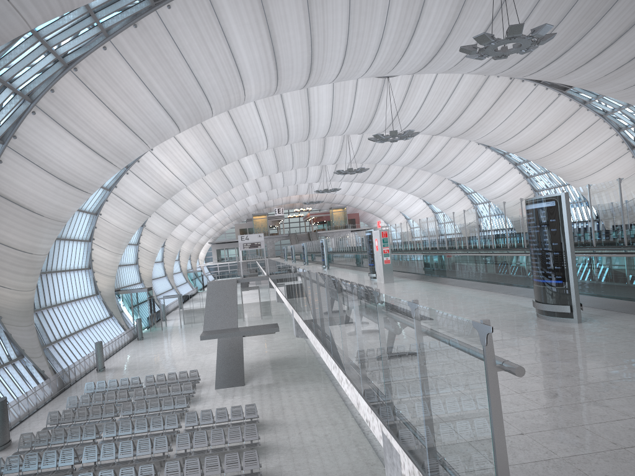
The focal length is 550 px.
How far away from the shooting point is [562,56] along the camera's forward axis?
32.6m

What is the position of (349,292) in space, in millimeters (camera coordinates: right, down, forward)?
(310, 526, 5332)

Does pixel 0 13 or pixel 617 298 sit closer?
pixel 617 298

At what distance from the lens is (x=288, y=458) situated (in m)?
17.0

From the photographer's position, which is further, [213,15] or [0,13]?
[213,15]

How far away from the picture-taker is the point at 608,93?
3760cm

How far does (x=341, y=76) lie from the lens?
33610 mm

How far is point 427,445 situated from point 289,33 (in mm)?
26570

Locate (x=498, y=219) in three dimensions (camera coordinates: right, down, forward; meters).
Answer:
(5.22, -0.53, 15.83)

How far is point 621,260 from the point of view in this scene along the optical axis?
27.8 feet

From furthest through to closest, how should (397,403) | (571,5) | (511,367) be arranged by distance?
(571,5), (397,403), (511,367)

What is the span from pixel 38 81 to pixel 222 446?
55.0ft

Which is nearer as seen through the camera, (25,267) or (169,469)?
(169,469)

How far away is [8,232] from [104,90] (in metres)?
8.65

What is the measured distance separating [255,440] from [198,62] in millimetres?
17722

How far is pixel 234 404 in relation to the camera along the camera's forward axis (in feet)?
77.8

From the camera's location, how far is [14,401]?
78.7ft

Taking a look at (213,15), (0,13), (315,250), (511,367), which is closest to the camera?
(511,367)

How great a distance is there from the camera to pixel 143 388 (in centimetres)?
2475

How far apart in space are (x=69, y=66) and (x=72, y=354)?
18928mm

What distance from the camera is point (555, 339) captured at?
686 cm

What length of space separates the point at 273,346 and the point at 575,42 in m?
26.2

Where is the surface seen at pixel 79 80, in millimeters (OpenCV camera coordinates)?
(-10606, -7011, 24526)
